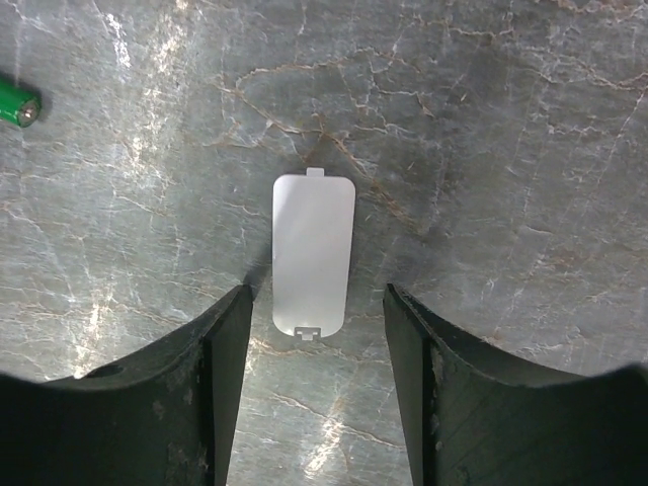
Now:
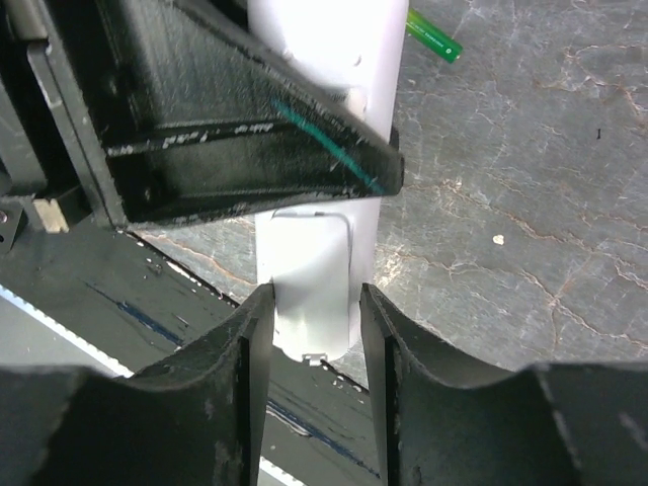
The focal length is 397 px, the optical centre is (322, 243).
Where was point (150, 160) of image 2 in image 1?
moved
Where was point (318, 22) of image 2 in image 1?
out of view
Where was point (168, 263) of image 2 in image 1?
out of view
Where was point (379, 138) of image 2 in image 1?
moved
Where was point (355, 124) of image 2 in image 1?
out of view
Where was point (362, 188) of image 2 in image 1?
moved
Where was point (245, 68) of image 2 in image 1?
out of view
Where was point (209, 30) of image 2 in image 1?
out of view
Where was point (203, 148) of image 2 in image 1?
out of view
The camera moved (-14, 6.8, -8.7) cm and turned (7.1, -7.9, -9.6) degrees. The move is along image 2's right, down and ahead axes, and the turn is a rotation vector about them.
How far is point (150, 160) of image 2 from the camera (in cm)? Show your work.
In image 1: it moved, so can't triangulate
Depth by eye ≈ 11.4 cm
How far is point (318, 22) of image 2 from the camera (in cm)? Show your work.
In image 1: out of view, so can't triangulate
Depth by eye ≈ 10.2 cm
